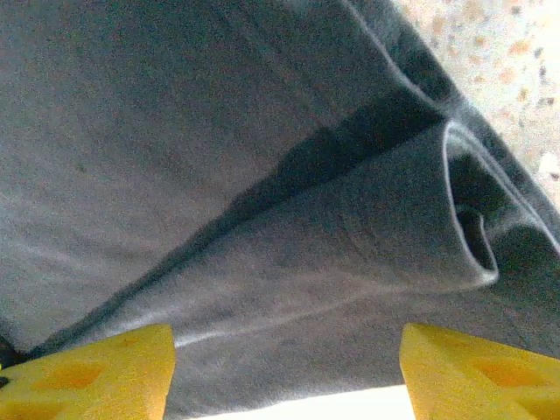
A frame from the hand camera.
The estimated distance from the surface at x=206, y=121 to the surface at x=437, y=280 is 7.3 cm.
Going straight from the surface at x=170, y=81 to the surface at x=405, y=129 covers 6.4 cm.
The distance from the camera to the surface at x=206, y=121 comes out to 9.9 cm.
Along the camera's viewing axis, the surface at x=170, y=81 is 9.5 cm out.
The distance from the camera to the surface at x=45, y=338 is 27.9 cm.
